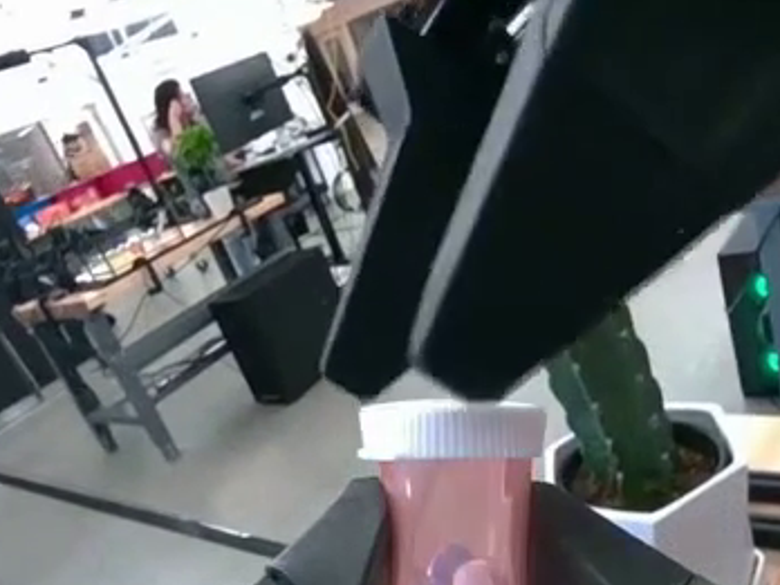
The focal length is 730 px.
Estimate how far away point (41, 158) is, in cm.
415.0
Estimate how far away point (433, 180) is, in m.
0.165
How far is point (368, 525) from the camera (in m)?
0.088
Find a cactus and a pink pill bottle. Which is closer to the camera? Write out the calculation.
Cactus: at (599, 373), depth ≈ 45.7 cm
Pink pill bottle: at (453, 451), depth ≈ 9.5 cm
Depths: 9.5 < 45.7
Closer to the camera: pink pill bottle
